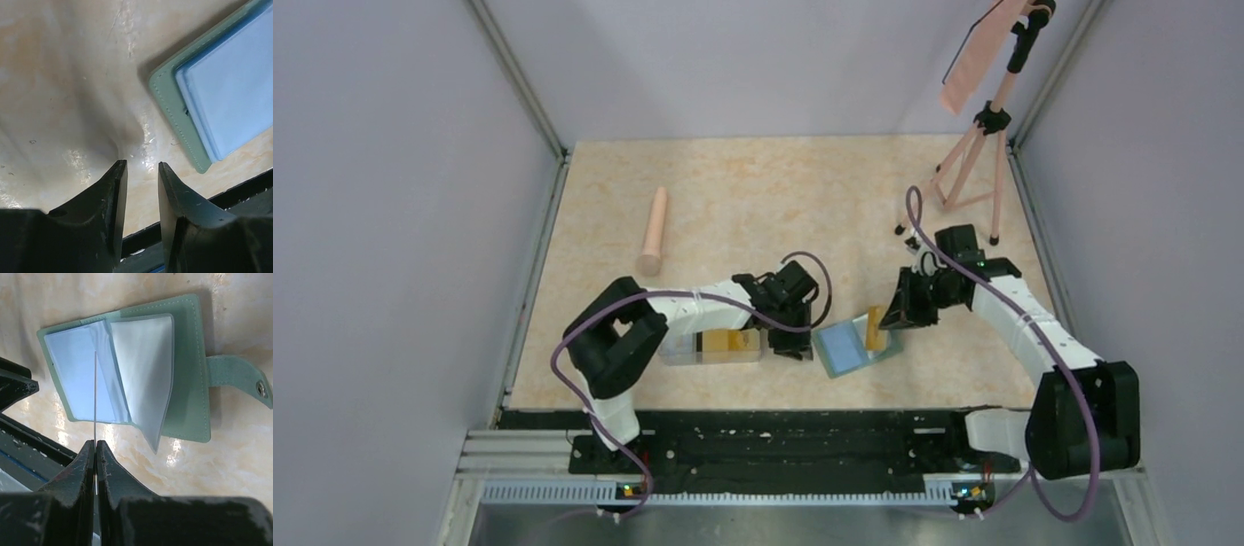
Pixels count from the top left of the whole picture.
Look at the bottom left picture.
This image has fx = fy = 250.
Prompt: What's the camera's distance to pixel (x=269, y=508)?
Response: 22 cm

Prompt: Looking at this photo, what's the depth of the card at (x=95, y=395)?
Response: 24 cm

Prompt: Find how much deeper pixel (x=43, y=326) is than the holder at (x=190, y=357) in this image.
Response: 6 cm

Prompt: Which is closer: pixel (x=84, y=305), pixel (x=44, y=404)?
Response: Pixel (x=84, y=305)

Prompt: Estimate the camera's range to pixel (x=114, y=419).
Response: 24 cm

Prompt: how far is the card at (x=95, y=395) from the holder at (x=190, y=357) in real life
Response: 10 cm

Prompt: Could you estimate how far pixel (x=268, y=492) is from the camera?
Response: 21 cm

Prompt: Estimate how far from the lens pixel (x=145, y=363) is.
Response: 17 cm

